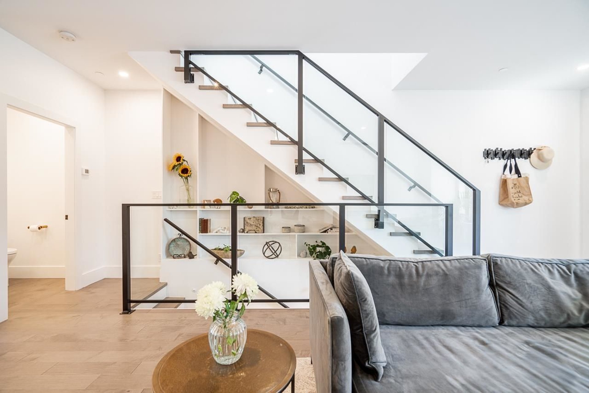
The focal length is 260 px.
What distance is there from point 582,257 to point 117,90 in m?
7.52

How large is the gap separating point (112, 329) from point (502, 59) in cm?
503

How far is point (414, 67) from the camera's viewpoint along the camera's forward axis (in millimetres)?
3238

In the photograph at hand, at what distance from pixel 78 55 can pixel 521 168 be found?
6.17 m

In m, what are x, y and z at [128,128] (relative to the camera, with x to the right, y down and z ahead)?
(-2.61, -1.08, 4.04)

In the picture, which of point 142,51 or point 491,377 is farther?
point 142,51

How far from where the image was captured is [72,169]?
11.2 feet

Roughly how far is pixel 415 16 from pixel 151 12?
237 cm

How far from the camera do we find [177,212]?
339 cm

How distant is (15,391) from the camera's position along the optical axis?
1603 mm

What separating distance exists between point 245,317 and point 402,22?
126 inches

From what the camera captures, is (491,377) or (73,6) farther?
(73,6)

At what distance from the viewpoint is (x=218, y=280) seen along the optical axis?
9.50 feet

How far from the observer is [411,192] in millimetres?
3244

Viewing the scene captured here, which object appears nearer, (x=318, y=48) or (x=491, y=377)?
(x=491, y=377)

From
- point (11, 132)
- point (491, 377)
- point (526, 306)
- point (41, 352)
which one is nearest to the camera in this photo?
point (491, 377)

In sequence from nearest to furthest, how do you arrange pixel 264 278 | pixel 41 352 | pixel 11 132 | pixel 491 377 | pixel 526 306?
pixel 491 377 → pixel 526 306 → pixel 41 352 → pixel 264 278 → pixel 11 132

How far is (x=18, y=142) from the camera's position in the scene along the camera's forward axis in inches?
149

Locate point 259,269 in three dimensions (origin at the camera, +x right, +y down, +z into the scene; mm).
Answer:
(-392, 826, 2895)

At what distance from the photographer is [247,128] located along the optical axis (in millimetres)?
3033

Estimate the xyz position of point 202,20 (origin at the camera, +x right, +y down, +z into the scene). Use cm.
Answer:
(-86, -165, 240)

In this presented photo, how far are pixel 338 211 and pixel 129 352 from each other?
2.19 m

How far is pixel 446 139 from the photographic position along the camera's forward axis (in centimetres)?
392
